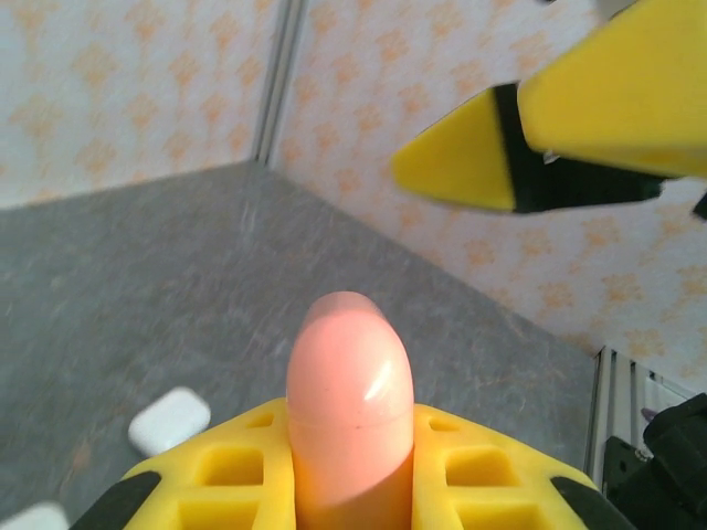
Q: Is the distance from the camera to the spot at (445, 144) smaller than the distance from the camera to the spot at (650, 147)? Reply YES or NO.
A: NO
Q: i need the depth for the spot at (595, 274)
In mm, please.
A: About 663 mm
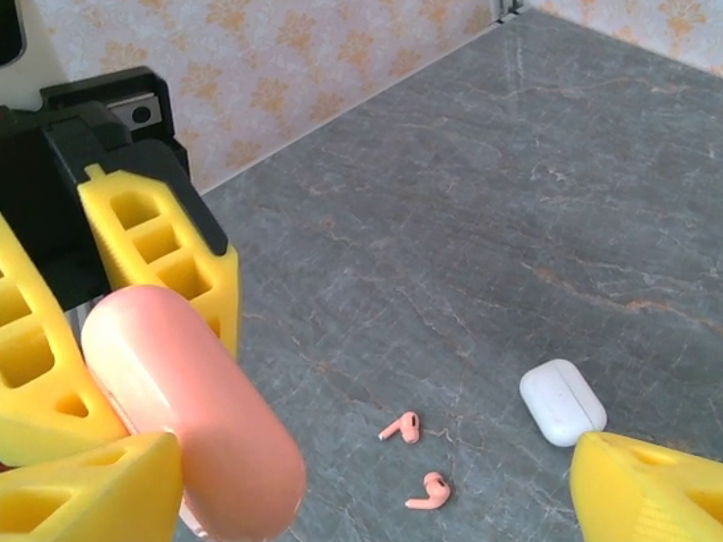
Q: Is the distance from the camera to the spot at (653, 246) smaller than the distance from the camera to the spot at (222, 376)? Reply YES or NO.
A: NO
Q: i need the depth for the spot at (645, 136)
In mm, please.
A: About 511 mm
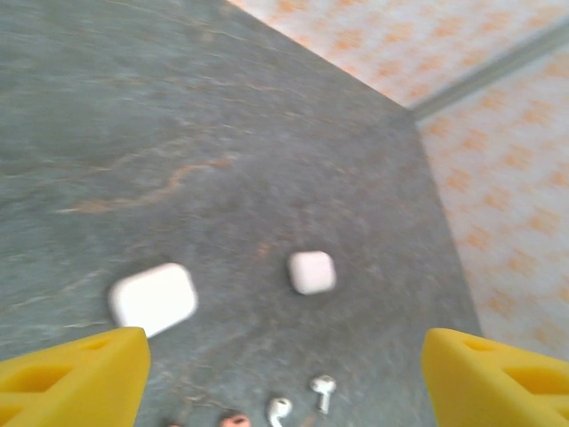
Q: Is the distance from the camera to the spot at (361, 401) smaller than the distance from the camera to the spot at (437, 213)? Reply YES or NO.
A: YES
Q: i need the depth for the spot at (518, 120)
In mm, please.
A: About 731 mm
